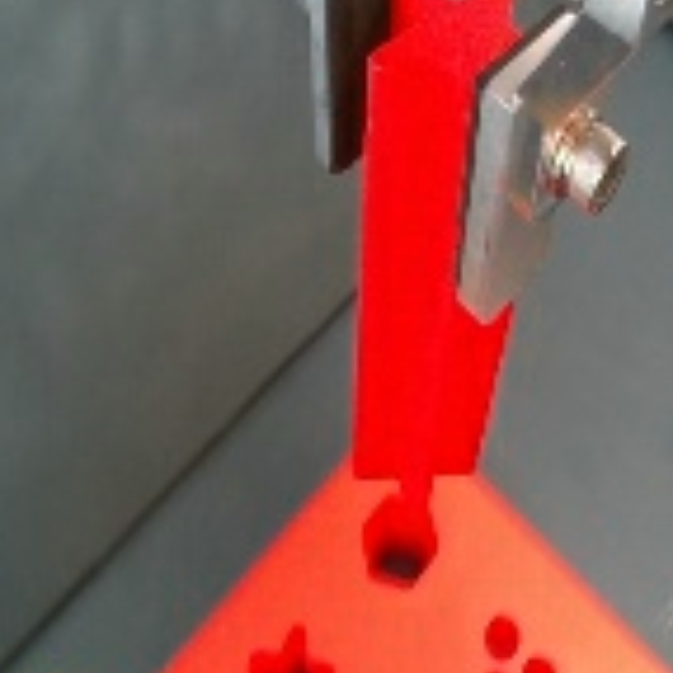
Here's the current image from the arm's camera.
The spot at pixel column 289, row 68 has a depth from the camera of 44.6 centimetres.
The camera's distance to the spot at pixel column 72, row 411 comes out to 39.2 centimetres.
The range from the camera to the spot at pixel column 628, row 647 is 31.4 centimetres.
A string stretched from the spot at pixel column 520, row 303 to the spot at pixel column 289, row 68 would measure 18.1 centimetres.
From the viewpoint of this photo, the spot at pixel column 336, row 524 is 35.1 centimetres away.
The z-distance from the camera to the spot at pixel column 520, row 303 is 46.8 centimetres.
